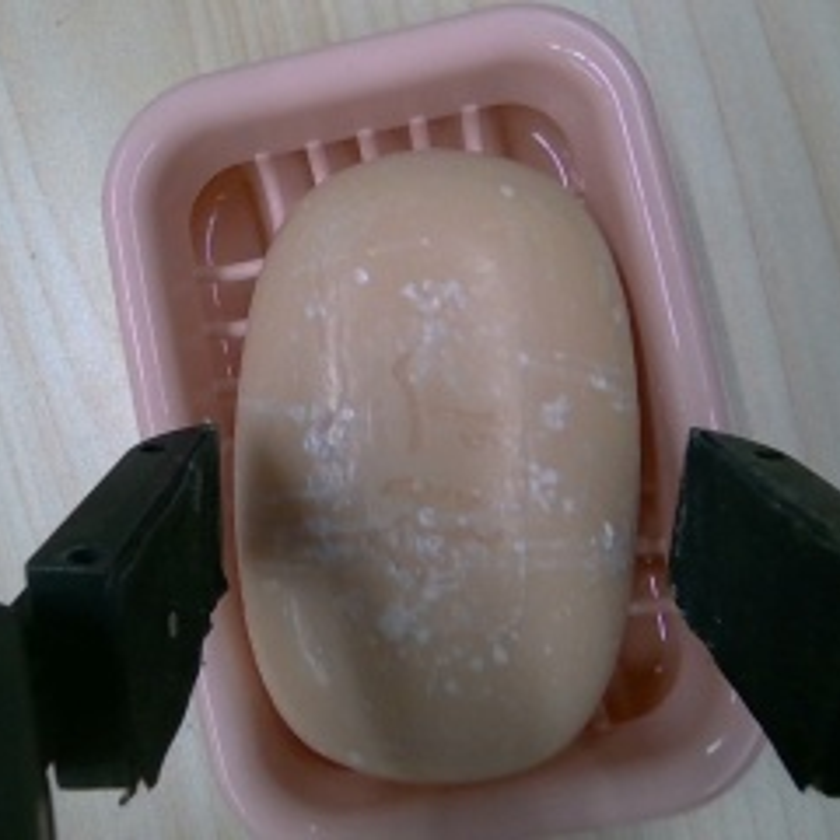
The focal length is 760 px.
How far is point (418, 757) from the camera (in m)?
0.101
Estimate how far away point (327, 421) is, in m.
0.098
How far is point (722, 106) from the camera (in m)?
0.139
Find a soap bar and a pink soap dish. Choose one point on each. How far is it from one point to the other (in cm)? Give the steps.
Soap bar: pixel (439, 393), depth ≈ 9.6 cm
Pink soap dish: pixel (512, 82), depth ≈ 11.1 cm
Offset in the image plane ≈ 4.8 cm
Depth offset = 11.1 − 9.6 = 1.5 cm
Total distance = √(offset in the image plane² + depth offset²) = √(4.8² + 1.5²) = 5.0 cm
